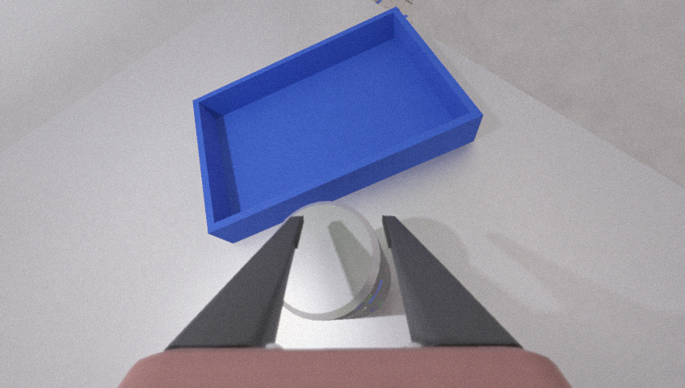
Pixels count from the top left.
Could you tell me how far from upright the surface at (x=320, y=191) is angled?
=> ~0°.
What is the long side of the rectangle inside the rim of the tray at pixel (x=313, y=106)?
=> ~11 inches.
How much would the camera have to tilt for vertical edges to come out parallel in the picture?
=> ~63°.
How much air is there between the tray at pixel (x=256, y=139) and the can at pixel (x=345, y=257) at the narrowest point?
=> ~2 inches.
